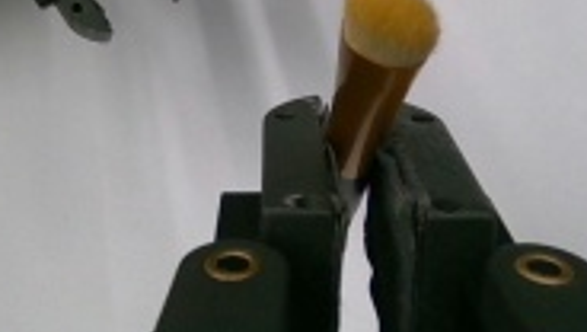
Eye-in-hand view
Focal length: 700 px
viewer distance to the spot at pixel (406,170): 85 mm
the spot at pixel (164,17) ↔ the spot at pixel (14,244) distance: 123 mm
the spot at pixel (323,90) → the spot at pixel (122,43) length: 102 mm
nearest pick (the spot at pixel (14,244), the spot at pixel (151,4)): The spot at pixel (14,244)
